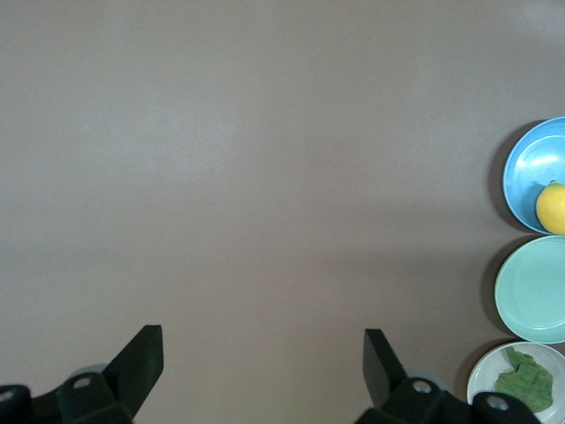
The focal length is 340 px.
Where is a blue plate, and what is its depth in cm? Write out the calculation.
Location: (536, 159)
Endpoints: (534, 128), (534, 230)
Size in pixels = 230 - 128 = 102 px
Real size ≈ 17.1 cm
Depth = focal length × real size / size in pixels = 340 × 17.1 / 102 = 57.0 cm
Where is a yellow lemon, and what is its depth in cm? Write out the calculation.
Location: (550, 205)
Endpoints: (550, 183), (550, 231)
Size in pixels = 231 - 183 = 48 px
Real size ≈ 8.1 cm
Depth = focal length × real size / size in pixels = 340 × 8.1 / 48 = 57.4 cm
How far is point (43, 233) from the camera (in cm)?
61.4
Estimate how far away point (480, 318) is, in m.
0.63
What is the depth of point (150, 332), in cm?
13.9
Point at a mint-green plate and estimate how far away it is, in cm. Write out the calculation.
Location: (531, 282)
Endpoints: (530, 242), (530, 340)
Size in pixels = 340 - 242 = 98 px
Real size ≈ 18.0 cm
Depth = focal length × real size / size in pixels = 340 × 18.0 / 98 = 62.4 cm
